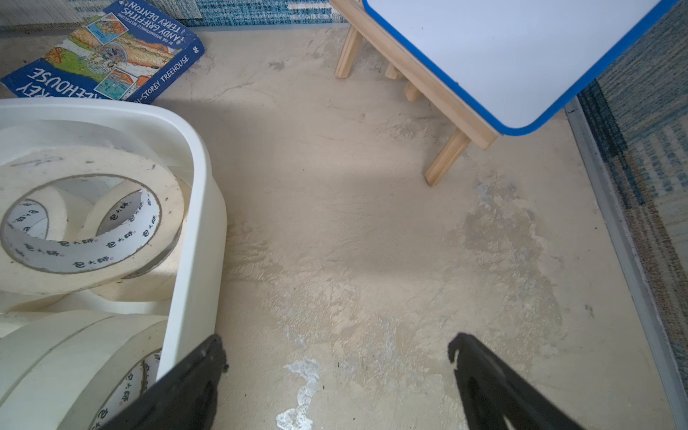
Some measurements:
Suppose the image is mirrored across its horizontal midline. Is the art tape roll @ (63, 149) then right or left of centre?
1. left
2. right
1
Working rightmost-first in the camera view, which should be grasped before the other, the wooden easel or the art tape roll?
1. the art tape roll
2. the wooden easel
2
Would packing the wooden easel away shrink the tally of items left of the gripper in the camera's view?
1. yes
2. no
2
